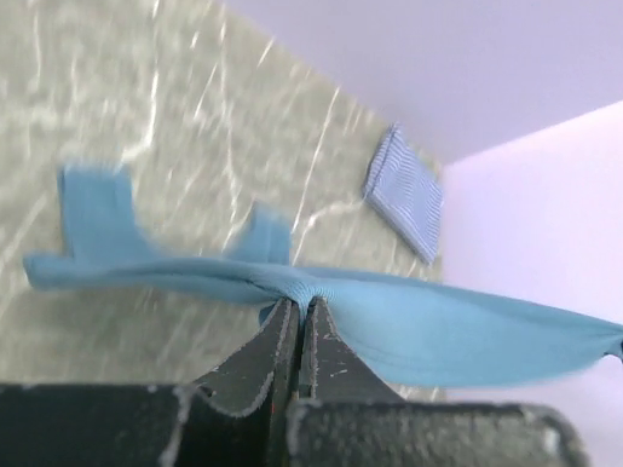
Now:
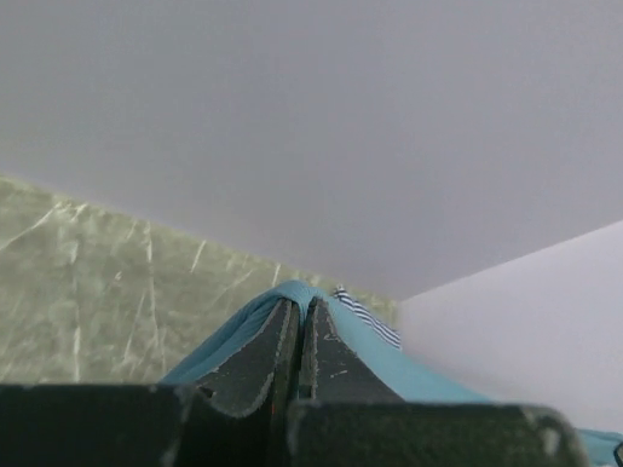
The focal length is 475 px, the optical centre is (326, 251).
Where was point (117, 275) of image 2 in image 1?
[192, 40]
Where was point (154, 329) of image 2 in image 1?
[222, 100]
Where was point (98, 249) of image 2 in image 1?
[176, 11]
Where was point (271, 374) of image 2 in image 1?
on the gripper
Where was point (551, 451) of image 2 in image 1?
on the gripper
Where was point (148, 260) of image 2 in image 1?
[220, 38]
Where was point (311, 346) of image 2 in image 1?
on the gripper
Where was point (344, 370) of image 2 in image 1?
on the gripper
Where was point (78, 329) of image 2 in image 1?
[155, 73]
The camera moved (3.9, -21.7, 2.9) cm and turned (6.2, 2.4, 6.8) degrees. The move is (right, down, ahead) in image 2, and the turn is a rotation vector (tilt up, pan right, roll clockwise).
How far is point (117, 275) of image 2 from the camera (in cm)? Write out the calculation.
Same point in image 1: (192, 40)
Lens distortion: small
Corrected for the turn = (192, 40) rotated by (-6.2, -2.4, -6.8) degrees = (155, 114)
Disparity in y = 114 − 275 = -161 px
Pixels from centre = 114 − 251 = -137 px
Depth = (focal length × move down − pixels from centre × move ahead) ÷ disparity = (475 × (-21.7) − (-137) × 2.9) ÷ (-161) = (-10307.5 − (-397.3)) ÷ (-161) = -9910.2 ÷ (-161) = 61.6 cm
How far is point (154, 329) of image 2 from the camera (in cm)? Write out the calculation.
Same point in image 1: (222, 100)
Lens distortion: small
Corrected for the turn = (222, 100) rotated by (-6.2, -2.4, -6.8) degrees = (190, 168)
Disparity in y = 168 − 329 = -161 px
Pixels from centre = 168 − 251 = -83 px
Depth = (focal length × move down − pixels from centre × move ahead) ÷ disparity = (475 × (-21.7) − (-83) × 2.9) ÷ (-161) = (-10307.5 − (-240.7)) ÷ (-161) = -10066.8 ÷ (-161) = 62.5 cm
